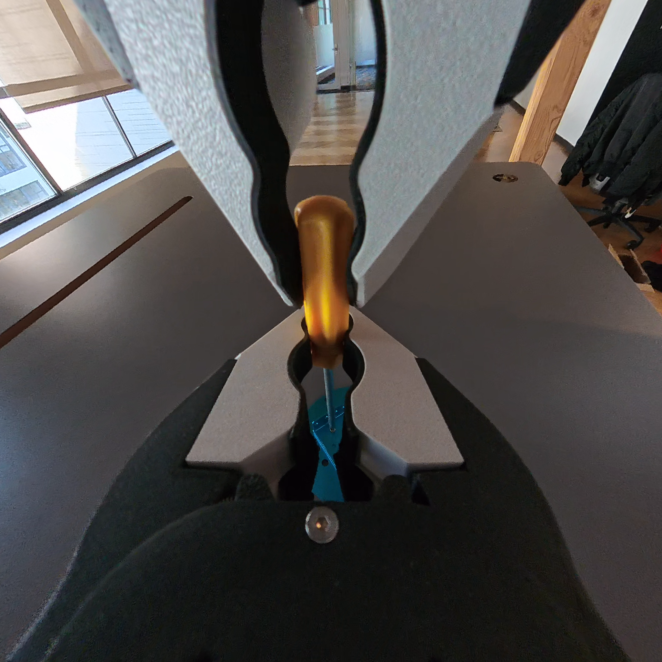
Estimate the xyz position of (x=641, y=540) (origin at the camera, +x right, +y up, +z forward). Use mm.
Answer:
(153, -103, 137)

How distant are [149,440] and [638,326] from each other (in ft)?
1.110

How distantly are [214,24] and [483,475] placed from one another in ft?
0.325

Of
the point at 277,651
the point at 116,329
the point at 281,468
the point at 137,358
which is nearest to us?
the point at 277,651

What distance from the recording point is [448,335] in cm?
23.6

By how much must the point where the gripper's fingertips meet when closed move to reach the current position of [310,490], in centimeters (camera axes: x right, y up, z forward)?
(-1.1, -10.8, 1.1)

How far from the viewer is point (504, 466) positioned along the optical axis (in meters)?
0.063

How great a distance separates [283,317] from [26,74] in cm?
432.4

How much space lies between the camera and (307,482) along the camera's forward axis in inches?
6.52

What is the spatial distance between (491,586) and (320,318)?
0.255 ft

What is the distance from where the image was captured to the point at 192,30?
0.153ft

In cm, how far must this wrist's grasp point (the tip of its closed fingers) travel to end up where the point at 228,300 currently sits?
17.6

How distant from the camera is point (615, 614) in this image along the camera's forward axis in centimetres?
12.1

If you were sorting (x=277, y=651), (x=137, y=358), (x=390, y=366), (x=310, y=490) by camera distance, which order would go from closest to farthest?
(x=277, y=651)
(x=390, y=366)
(x=310, y=490)
(x=137, y=358)

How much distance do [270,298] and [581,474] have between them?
0.269m

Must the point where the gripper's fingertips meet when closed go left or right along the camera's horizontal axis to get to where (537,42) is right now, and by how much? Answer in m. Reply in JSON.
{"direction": "right", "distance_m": 0.030}

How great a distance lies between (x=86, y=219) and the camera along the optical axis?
1.541 feet

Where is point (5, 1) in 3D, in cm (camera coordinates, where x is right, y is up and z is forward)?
(-282.2, 285.7, 240.6)

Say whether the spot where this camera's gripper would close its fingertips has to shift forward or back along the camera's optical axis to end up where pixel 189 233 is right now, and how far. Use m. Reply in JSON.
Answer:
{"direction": "forward", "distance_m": 0.250}

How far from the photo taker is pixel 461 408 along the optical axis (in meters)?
0.077

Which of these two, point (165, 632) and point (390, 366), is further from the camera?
point (390, 366)

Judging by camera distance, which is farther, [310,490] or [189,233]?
[189,233]

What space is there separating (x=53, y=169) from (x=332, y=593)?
14.814 feet

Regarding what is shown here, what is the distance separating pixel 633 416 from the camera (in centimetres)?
17.8

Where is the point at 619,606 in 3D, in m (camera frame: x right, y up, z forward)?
(0.127, -0.121, 0.122)

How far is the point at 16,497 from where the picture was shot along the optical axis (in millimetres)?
174

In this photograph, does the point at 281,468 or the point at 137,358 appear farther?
the point at 137,358
